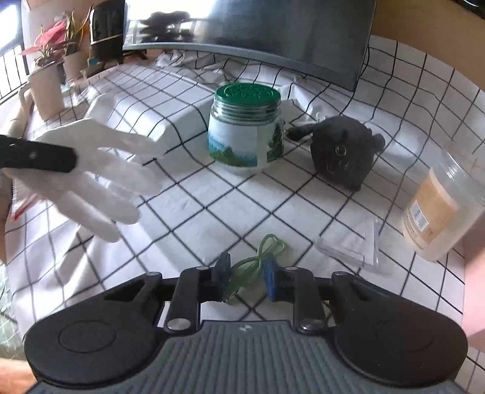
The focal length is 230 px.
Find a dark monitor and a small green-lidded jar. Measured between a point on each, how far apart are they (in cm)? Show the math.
Dark monitor: at (320, 38), depth ≈ 21.3 cm
Small green-lidded jar: at (245, 136), depth ≈ 20.0 cm
Offset across the image ≈ 17.1 cm
Depth offset = 21.3 − 20.0 = 1.3 cm
Straight-line distance = √(offset across the image² + depth offset²) = √(17.1² + 1.3²) = 17.1 cm
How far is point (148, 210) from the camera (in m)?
0.204
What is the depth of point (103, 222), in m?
0.148
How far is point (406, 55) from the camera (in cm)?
21.3
